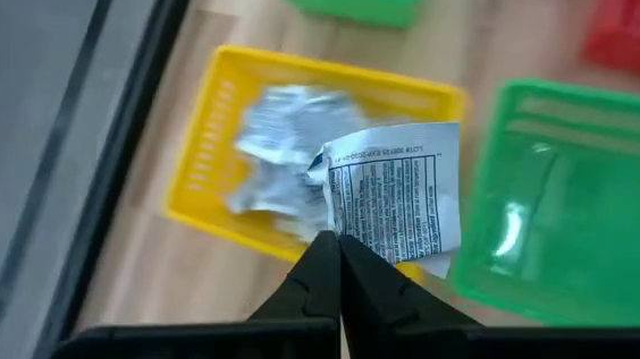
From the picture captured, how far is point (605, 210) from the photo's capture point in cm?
22.0

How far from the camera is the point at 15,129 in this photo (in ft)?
3.008

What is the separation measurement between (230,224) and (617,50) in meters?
0.245

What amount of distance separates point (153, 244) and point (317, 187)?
0.156 metres

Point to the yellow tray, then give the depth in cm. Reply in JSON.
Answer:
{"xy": [211, 159], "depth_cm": 24.5}

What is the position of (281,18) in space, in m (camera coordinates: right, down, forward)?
(-0.030, -0.127, 0.290)

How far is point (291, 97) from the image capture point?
232 millimetres

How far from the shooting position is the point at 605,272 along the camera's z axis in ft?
0.707

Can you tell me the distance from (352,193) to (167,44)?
0.255 m

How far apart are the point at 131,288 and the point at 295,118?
0.192m

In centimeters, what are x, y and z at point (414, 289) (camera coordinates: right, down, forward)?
(1.9, 2.2, 7.2)

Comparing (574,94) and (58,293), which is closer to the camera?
(574,94)

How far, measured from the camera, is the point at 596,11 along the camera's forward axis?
235 millimetres

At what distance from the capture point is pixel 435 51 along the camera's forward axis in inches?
10.37

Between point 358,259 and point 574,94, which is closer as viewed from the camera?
point 358,259

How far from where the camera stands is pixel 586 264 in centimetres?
21.8

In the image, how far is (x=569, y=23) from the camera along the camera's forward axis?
0.243 metres

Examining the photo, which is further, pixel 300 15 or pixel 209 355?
pixel 300 15

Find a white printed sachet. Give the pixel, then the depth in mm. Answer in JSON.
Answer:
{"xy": [392, 194], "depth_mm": 126}
